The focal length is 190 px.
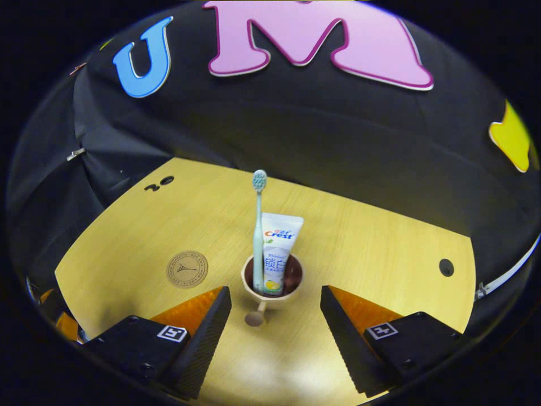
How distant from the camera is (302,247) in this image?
0.338 meters

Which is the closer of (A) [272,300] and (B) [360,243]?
(A) [272,300]

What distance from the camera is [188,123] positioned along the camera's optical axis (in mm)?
414

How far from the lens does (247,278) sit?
20.9 cm

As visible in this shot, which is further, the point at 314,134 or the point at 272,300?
the point at 314,134

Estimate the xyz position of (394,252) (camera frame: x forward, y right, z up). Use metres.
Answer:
(0.302, 0.261, -0.117)

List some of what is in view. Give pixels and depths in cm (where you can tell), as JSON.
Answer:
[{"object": "upright pale green toothbrush", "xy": [258, 231]}, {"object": "wooden tabletop", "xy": [362, 248], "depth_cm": 32.3}, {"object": "round brown coaster", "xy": [187, 269], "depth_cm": 30.6}, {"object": "beige plastic cup", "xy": [279, 302], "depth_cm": 18.9}]

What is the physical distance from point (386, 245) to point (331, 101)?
13.18 inches

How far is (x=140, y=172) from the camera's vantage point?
68.4 centimetres

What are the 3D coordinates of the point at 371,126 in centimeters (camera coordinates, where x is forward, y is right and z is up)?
(24.3, 16.7, 14.6)

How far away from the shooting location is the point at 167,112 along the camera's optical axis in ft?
1.273

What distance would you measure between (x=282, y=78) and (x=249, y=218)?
13.00 inches

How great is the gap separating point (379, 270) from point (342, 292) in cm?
23.3

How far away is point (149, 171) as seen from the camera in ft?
2.261

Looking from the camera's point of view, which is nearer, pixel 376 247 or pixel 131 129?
pixel 376 247

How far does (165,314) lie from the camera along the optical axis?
3.16 inches

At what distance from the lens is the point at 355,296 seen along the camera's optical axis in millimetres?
106

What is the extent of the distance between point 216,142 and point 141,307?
490 mm
